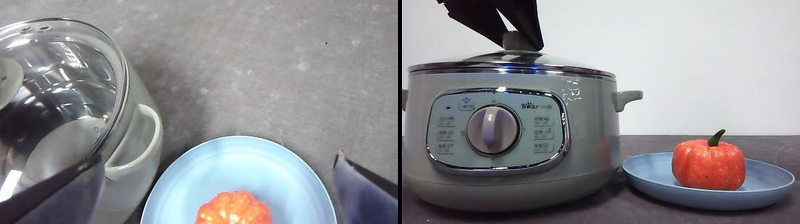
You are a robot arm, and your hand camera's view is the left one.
Prompt: How far must the jaws travel forward to reach the level of the plate located at (294, 180)? Measure in cm. Leave out the unit.
Response: 19.5

Prompt: how much do we translate the arm in the plane at right angles to the fingers to target the plate located at (294, 180)
Measure in cm.
Response: right 8.4, down 14.5

Prompt: how far is the hand from the pumpkin located at (233, 217) at the finger tips
Measure in cm. Leave out the unit.
Response: 19.1

